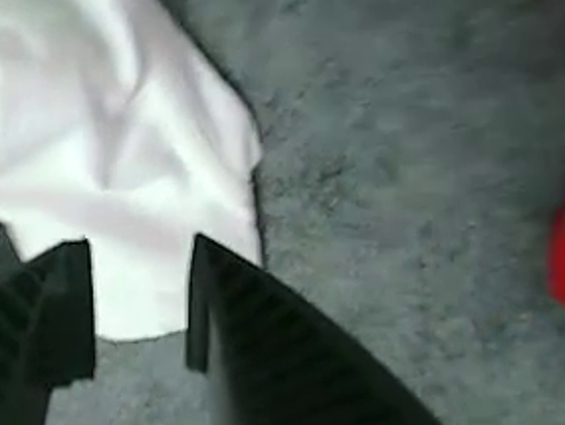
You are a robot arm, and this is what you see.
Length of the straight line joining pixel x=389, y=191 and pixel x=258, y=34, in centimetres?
about 6.1 centimetres

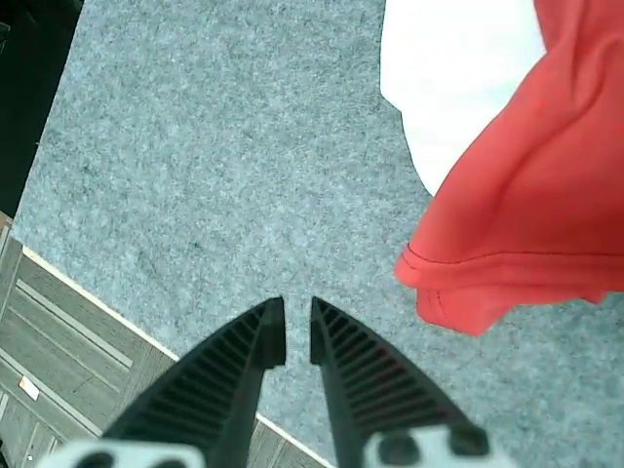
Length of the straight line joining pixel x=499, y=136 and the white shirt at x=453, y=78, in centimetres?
about 4.1 centimetres

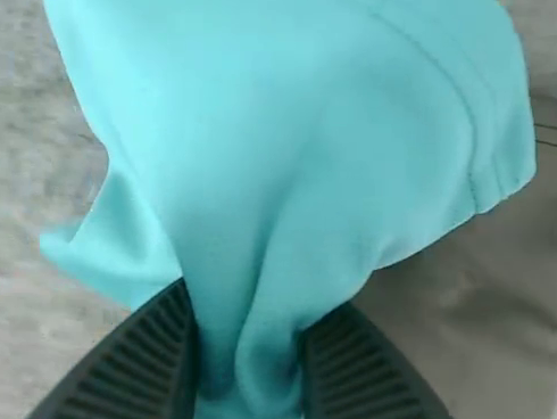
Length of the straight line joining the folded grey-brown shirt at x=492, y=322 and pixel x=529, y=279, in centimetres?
about 2.5 centimetres

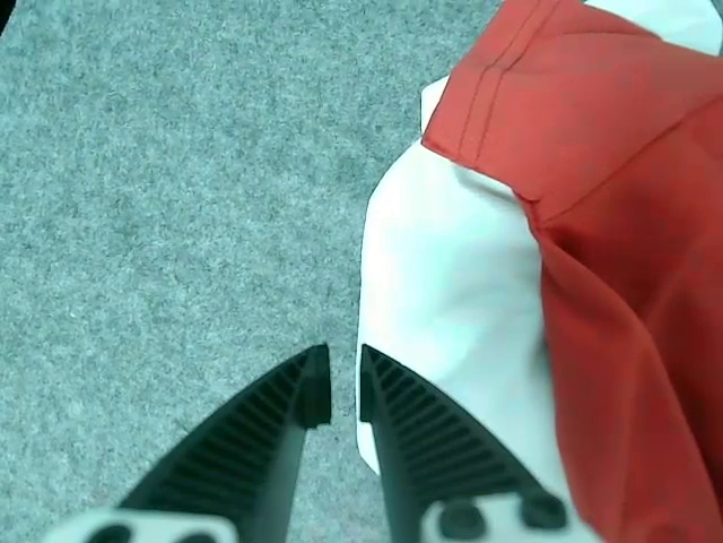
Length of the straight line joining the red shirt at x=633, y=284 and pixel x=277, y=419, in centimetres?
about 10.2 centimetres

